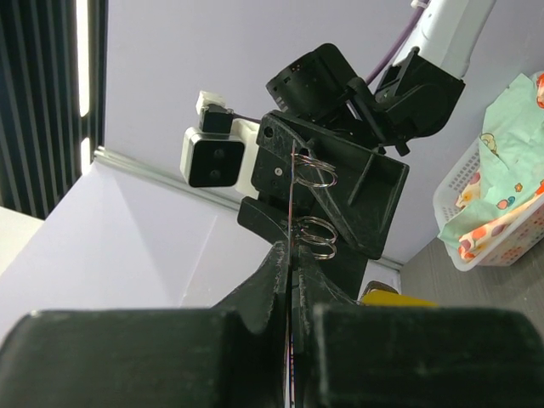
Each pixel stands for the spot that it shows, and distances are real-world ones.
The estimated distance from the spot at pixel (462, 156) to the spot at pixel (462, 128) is 6.2 centimeters.
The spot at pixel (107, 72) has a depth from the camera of 86.7 centimeters.
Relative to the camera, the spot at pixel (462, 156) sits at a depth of 80.0 centimeters.
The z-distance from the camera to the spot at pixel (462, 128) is 78.8 centimeters.
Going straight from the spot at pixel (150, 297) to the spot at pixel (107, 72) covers 52.4 centimeters.
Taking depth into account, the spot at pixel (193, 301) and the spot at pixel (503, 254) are 66.6 centimeters apart.
